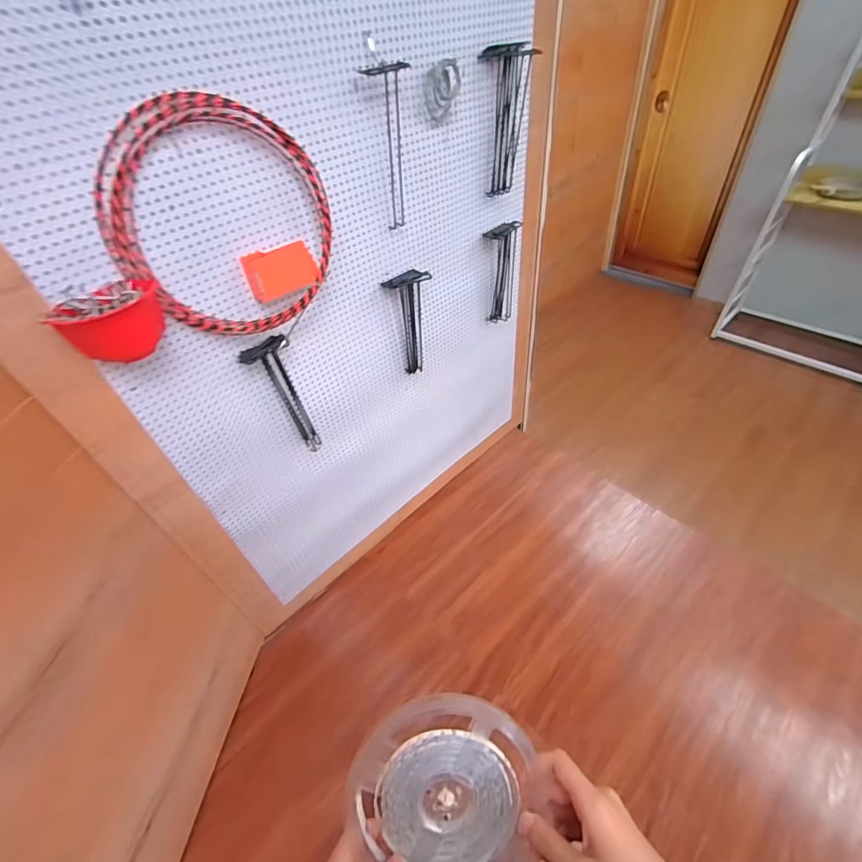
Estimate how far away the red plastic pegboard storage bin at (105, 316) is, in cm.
70.9
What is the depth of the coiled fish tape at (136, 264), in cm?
76.8
